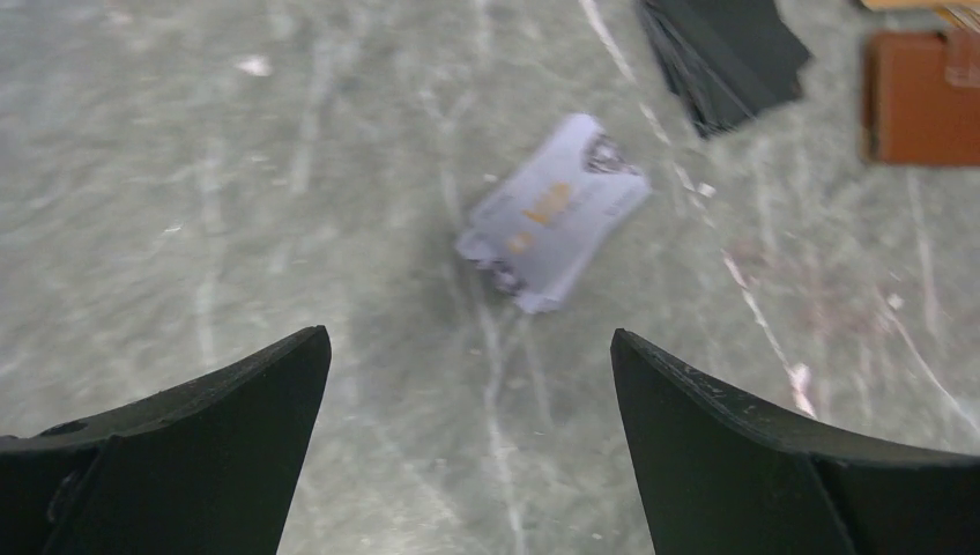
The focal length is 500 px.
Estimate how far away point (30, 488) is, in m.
0.053
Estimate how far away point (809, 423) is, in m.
0.082
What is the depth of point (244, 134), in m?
0.259
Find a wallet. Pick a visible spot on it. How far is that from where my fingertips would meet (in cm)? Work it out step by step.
Where the fingertips would meet: at (468, 339), depth ≈ 14.9 cm
Wallet: at (920, 64), depth ≈ 29.3 cm
Forward = object depth - fingertip depth = 29.3 - 14.9 = 14.4 cm
Right of the fingertips ≈ 26.2 cm
Down from the fingertips ≈ -14.6 cm
Straight-line distance = sqrt(forward^2 + right^2 + down^2) = sqrt(14.4^2 + 26.2^2 + (-14.6)^2) = 33.3 cm
